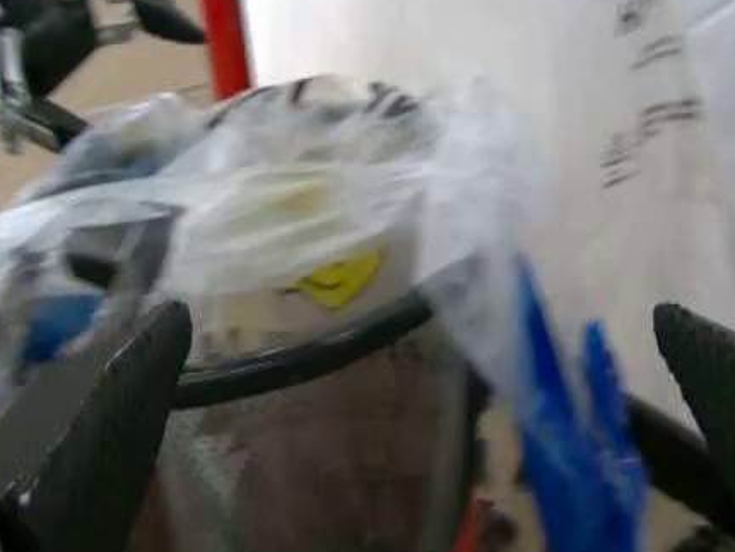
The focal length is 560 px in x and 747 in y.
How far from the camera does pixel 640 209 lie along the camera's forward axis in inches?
16.48

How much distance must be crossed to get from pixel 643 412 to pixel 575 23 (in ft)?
0.79

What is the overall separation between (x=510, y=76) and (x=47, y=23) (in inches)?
14.51

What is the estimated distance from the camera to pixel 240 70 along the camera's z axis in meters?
1.05

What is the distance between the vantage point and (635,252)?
0.43 m

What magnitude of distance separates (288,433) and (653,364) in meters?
0.36

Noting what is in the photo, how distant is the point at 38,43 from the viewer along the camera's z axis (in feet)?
1.27

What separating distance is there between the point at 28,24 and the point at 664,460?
0.54 m

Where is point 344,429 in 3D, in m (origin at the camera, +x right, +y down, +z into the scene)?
(-0.008, 0.039, 0.188)

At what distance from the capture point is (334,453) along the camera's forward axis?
190 millimetres

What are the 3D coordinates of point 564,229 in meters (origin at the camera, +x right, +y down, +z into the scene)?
(0.172, -0.030, 0.485)

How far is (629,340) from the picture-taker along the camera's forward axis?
452mm

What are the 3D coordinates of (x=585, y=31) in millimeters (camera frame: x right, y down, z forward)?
(166, -139, 428)

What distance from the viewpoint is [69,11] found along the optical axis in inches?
15.59

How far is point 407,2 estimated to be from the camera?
599 mm

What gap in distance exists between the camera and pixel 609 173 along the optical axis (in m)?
0.43
